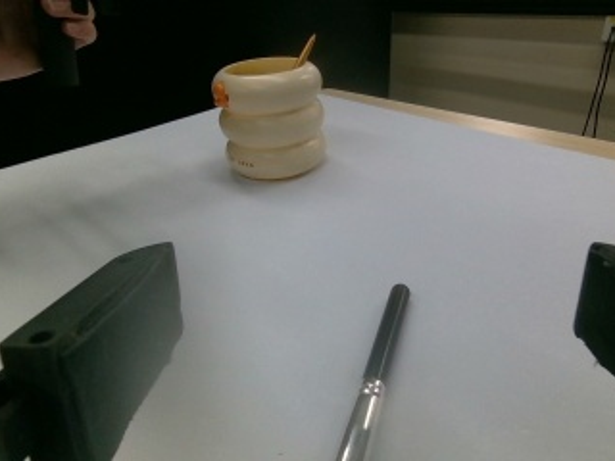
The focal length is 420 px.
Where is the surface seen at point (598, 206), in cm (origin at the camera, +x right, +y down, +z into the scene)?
(22.9, -1.9, 30.9)

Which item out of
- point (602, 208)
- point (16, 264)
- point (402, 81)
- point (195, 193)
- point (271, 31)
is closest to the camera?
point (602, 208)

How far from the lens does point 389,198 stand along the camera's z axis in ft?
1.17

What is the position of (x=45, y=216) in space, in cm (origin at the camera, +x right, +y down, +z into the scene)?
(-23.9, -1.3, 39.9)

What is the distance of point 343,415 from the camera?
190 mm

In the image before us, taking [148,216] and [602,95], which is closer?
[148,216]

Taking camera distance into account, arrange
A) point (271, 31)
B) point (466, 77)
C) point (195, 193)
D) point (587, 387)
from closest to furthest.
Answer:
point (587, 387) → point (195, 193) → point (271, 31) → point (466, 77)

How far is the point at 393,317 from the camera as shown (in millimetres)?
227

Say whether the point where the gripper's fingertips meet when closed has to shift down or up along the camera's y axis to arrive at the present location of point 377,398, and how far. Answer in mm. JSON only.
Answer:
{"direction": "down", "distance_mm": 70}

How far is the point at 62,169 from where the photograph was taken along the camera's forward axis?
49.7 cm

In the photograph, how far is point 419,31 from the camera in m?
1.56

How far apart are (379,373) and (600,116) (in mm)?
1461

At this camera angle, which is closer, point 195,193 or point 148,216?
point 148,216

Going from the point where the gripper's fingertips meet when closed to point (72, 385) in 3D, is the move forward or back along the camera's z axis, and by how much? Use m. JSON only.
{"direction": "back", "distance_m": 0.052}

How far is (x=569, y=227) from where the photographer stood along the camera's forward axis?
0.950 feet

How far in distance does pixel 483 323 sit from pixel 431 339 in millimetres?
32

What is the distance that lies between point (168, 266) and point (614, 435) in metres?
0.19

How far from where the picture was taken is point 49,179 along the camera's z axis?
479 mm

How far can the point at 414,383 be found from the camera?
0.655 feet

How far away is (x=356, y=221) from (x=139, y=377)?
0.867ft

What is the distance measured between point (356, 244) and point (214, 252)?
0.346ft

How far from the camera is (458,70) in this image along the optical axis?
59.97 inches

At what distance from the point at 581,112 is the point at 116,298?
158.5 cm

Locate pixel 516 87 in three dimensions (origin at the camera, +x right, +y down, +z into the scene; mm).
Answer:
(732, -503, 1403)

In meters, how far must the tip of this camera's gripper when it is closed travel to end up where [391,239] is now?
0.20

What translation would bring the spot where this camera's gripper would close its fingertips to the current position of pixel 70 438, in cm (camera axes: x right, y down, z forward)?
(-5.1, 2.3, -5.1)

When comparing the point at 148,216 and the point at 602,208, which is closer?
the point at 602,208
